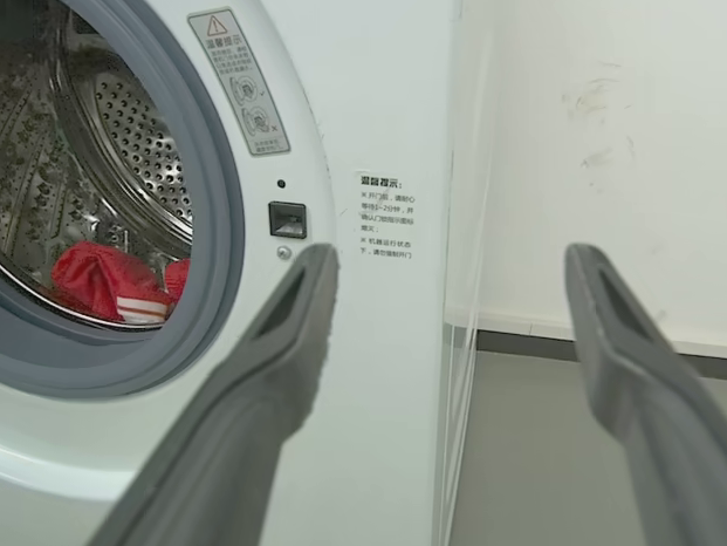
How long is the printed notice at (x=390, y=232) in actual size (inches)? 2 inches
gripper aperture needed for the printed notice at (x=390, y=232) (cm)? 3 centimeters
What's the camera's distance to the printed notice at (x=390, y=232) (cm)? 32 centimeters
